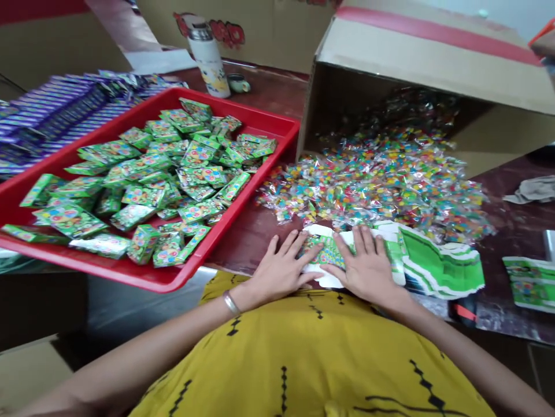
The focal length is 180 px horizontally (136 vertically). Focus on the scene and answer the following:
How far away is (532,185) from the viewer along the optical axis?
1.188ft

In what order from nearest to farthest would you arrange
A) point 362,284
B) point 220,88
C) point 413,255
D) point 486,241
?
1. point 362,284
2. point 413,255
3. point 486,241
4. point 220,88

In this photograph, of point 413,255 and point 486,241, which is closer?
point 413,255

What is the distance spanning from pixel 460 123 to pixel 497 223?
328 mm

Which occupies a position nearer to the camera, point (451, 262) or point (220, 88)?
point (451, 262)

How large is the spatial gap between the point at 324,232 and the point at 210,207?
0.764 ft

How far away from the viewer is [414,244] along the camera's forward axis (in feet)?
1.037

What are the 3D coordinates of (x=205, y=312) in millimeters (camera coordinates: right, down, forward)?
(-102, 202, 293)

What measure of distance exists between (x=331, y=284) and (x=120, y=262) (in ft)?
1.182

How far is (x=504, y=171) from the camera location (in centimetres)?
41.2

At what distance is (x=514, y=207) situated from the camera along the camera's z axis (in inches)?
14.59

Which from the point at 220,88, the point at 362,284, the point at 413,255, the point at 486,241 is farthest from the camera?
the point at 220,88

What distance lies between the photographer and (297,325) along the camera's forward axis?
20.3cm

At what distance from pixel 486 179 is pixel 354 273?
52.3 cm

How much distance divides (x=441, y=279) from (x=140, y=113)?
28.61 inches

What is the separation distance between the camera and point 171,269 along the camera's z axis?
34.1 centimetres

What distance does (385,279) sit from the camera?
27.1cm

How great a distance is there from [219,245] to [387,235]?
33.1 centimetres

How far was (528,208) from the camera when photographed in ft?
1.213

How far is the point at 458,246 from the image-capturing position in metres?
0.330

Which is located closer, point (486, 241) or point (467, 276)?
point (467, 276)

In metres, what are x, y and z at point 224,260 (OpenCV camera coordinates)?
(-0.094, 0.127, 0.357)

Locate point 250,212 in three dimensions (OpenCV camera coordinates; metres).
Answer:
(-0.053, 0.012, 0.395)
